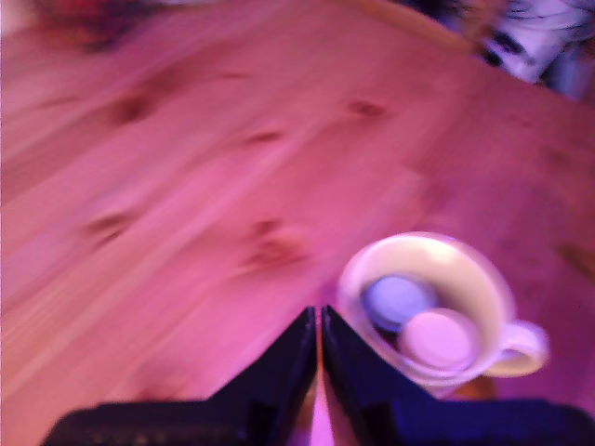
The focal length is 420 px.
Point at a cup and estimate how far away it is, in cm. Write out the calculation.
Position in the image: (469, 285)
Edges: (372, 243), (500, 377)
Size in the image = sqrt((500 - 372)^2 + (377 - 243)^2) = 185 px
Physical size ≈ 10.5 cm
Depth = focal length * physical size / size in the image = 420 * 10.5 / 185 = 23.8 cm
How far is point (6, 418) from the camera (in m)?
0.249
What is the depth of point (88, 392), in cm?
25.9
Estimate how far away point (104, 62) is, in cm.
45.5
